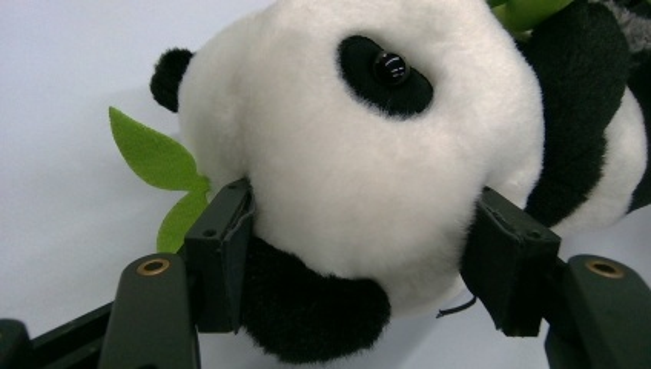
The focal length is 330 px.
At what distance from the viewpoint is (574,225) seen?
5.77 inches

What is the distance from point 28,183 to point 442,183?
160 mm

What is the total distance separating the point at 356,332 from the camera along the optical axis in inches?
4.07

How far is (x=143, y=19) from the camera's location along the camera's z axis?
0.211 meters

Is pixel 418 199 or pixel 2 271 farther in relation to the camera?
pixel 2 271

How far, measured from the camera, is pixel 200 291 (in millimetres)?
70

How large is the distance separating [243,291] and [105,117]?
0.431 ft

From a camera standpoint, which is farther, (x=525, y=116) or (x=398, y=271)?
(x=525, y=116)

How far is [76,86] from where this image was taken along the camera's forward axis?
0.168 m

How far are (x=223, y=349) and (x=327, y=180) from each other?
0.085m

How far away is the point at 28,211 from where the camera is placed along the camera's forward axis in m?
0.130

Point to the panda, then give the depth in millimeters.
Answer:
(361, 177), 92 millimeters

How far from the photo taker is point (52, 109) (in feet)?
0.515

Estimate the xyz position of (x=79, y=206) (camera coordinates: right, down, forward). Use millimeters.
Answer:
(-103, 9, 138)

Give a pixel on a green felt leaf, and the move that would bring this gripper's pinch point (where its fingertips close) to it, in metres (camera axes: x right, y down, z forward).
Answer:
(152,157), offset (-0.068, -0.017, -0.002)

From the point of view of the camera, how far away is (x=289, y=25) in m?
0.101

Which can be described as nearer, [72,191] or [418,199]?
[418,199]

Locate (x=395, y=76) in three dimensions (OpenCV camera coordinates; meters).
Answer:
(0.022, -0.034, 0.104)

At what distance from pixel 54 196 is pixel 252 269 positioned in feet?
0.340
